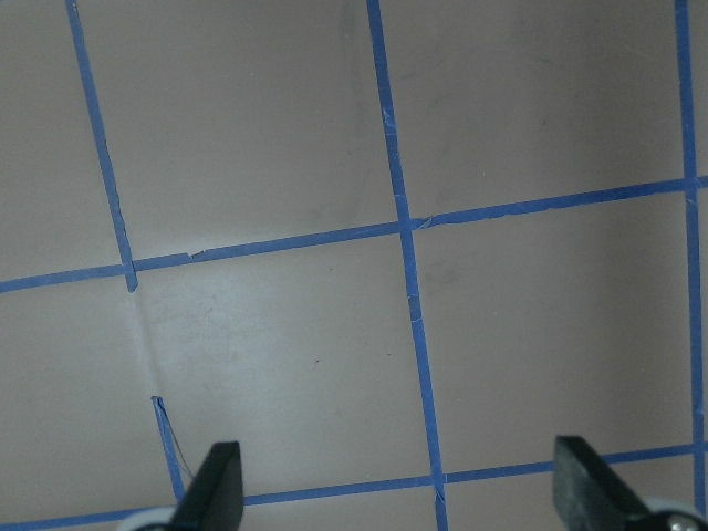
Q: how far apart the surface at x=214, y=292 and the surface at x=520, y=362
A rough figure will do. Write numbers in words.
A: two hundred seventy-nine millimetres
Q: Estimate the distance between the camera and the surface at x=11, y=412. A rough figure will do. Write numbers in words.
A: four hundred eighty-six millimetres
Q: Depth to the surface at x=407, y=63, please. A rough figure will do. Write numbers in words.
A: four hundred sixteen millimetres
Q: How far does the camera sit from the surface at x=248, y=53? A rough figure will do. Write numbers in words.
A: four hundred nineteen millimetres
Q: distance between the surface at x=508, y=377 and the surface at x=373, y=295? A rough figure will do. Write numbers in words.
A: one hundred forty-two millimetres
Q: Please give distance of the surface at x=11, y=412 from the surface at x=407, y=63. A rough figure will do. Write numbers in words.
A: four hundred eighty-three millimetres
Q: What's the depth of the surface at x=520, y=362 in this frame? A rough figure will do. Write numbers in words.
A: four hundred fifty-eight millimetres
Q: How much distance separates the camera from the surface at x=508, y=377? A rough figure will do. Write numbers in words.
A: four hundred sixty-one millimetres
